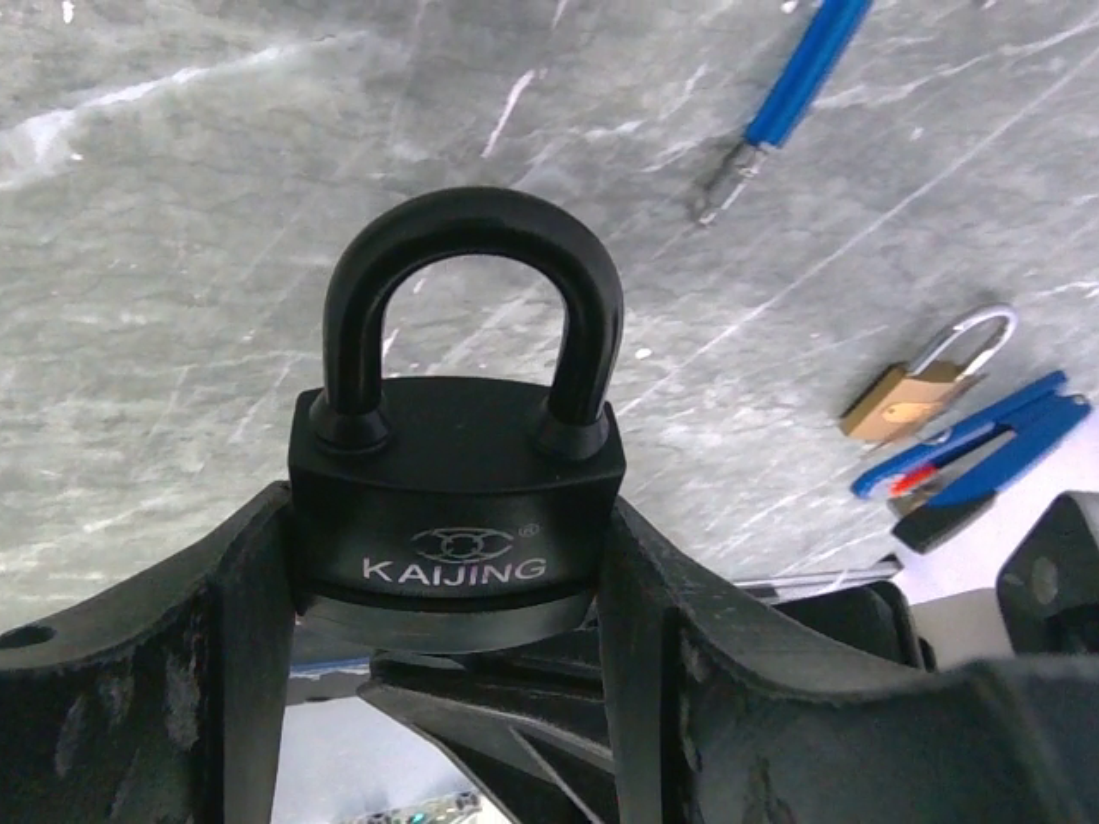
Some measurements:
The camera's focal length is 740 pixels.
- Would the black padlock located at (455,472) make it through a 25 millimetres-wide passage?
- no
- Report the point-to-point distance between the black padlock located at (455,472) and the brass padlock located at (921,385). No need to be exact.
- 386 millimetres
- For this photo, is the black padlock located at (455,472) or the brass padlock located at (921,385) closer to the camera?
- the black padlock
